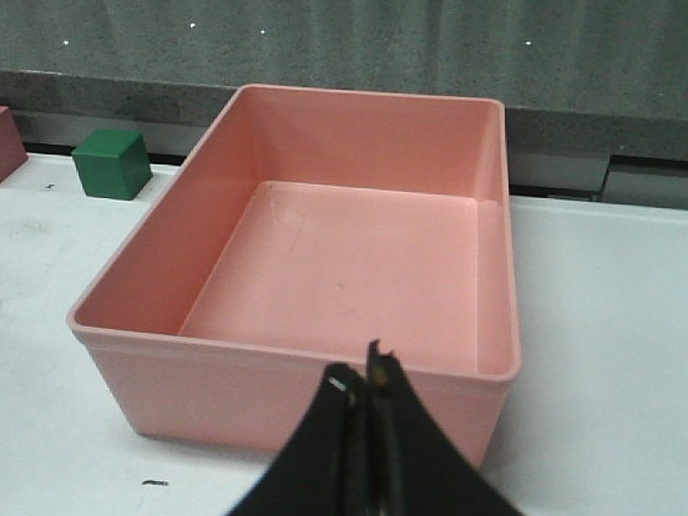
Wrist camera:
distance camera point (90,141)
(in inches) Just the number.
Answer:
23
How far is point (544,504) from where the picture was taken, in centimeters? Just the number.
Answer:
36
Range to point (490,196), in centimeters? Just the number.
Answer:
50
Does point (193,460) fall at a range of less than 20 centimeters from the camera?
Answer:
No
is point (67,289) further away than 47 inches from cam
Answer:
No
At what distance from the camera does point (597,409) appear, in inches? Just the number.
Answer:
16
